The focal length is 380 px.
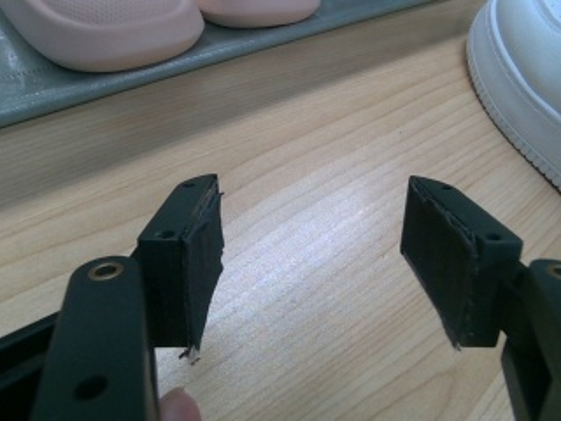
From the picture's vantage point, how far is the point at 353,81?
240mm

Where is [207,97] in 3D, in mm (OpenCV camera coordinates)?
(-40, -62, 209)

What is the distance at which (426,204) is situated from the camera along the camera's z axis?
3.86 inches

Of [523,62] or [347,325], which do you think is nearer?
[347,325]

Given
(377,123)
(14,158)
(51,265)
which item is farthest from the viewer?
(377,123)

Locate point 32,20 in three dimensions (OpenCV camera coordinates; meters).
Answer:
(-0.112, -0.086, 0.174)

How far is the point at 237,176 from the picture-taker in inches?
7.26

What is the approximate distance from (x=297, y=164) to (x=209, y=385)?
0.11m

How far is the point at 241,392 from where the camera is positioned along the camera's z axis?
0.13m

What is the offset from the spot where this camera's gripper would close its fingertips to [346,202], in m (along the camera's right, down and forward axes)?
(0.025, 0.001, 0.080)

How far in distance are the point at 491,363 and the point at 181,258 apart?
0.14m

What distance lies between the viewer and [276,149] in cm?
19.8

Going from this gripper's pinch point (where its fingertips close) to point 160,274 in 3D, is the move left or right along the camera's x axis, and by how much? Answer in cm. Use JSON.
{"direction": "left", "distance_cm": 3.1}

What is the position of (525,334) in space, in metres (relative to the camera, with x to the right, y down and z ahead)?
(0.048, 0.024, 0.073)

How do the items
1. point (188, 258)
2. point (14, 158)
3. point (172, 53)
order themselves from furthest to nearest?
1. point (172, 53)
2. point (14, 158)
3. point (188, 258)

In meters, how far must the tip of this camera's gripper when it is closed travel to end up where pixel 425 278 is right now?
0.04

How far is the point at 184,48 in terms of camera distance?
204 millimetres

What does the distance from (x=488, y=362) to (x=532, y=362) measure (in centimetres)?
10.0

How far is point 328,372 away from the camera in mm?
143

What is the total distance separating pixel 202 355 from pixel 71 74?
152 millimetres

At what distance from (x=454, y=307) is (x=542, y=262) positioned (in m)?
0.02

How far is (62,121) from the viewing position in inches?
7.23

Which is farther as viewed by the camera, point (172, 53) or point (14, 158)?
point (172, 53)

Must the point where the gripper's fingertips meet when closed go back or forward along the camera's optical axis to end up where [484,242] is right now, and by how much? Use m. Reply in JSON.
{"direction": "back", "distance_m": 0.031}

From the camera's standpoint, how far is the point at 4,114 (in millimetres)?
174

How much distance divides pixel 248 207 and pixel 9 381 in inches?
4.79
